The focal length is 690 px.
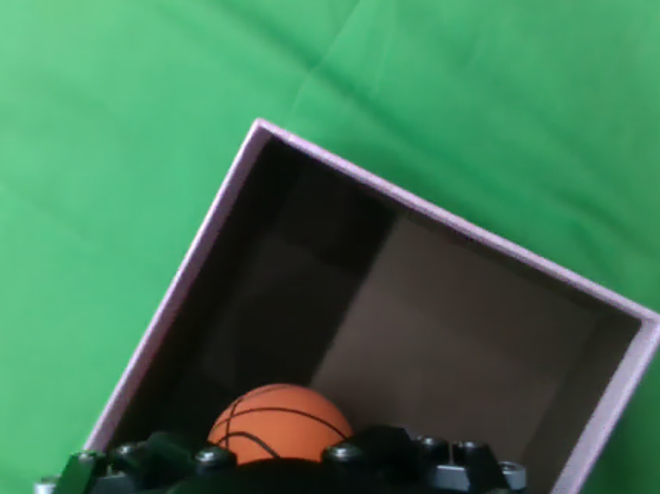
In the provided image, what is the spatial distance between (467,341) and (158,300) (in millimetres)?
137

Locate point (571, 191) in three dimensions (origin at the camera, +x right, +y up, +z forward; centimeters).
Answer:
(10.1, 2.3, 29.7)

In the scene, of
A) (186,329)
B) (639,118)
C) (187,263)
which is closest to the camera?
(187,263)

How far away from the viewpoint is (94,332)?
0.31 meters

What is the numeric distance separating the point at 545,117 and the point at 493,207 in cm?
4.4

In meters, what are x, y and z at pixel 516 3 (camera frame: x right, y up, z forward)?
(0.081, 0.106, 0.306)

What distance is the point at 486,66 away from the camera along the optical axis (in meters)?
0.30

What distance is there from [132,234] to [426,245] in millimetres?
133

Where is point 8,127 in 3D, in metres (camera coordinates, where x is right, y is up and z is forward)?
(-0.153, 0.057, 0.322)

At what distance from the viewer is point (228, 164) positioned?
12.24 inches

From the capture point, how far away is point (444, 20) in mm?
308

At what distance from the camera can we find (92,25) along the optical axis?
0.32 meters

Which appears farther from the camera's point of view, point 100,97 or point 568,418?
point 100,97

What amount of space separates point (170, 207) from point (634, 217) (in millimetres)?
199

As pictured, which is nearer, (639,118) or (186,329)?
(186,329)

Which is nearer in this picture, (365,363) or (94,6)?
(365,363)

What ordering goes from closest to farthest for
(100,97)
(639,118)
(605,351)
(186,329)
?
(605,351) → (186,329) → (639,118) → (100,97)

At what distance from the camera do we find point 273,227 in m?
0.30

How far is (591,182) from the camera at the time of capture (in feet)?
0.97

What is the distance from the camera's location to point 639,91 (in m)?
0.30

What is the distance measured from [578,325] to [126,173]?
20.7cm

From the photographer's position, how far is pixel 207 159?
312 millimetres

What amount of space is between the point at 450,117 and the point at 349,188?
0.05 metres
